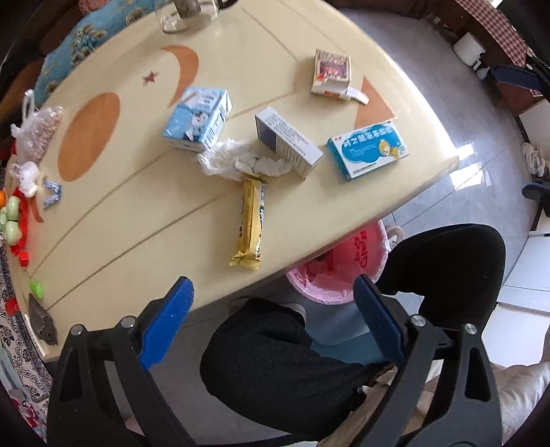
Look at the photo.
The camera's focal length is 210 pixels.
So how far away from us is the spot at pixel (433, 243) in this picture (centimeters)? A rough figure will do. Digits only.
41
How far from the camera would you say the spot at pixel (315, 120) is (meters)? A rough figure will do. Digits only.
0.27
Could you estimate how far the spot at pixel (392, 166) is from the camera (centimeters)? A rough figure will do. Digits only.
27
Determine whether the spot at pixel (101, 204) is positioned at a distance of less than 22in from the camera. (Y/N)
Y.
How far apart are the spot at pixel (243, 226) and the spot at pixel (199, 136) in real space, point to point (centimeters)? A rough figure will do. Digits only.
12
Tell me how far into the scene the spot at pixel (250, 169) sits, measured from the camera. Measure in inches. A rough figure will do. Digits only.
9
